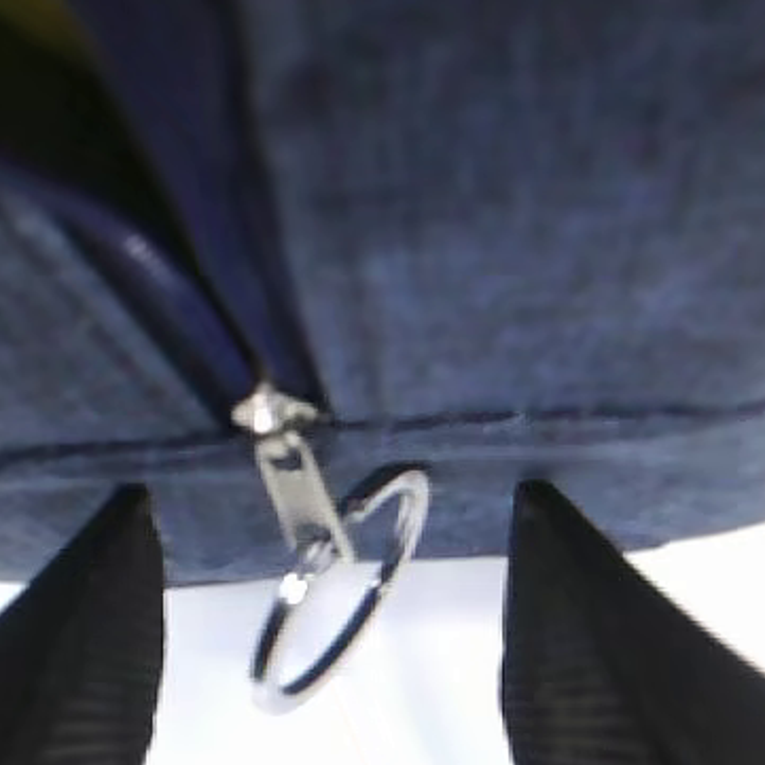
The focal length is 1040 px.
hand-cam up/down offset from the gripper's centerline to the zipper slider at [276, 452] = up by 1 inch
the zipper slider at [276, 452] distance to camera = 4 inches
